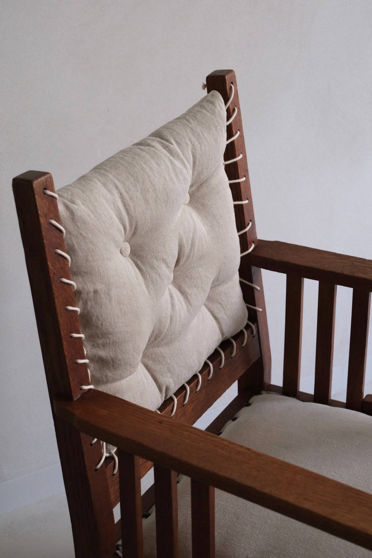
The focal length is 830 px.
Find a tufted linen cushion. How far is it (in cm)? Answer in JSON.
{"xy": [156, 256], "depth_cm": 126.9}
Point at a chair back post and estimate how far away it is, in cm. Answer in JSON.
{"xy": [244, 224], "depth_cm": 149.4}
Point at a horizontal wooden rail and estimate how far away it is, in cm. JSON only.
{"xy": [202, 394], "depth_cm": 142.6}
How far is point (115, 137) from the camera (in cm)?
183.0
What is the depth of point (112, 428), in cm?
114.2
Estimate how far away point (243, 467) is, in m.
1.08
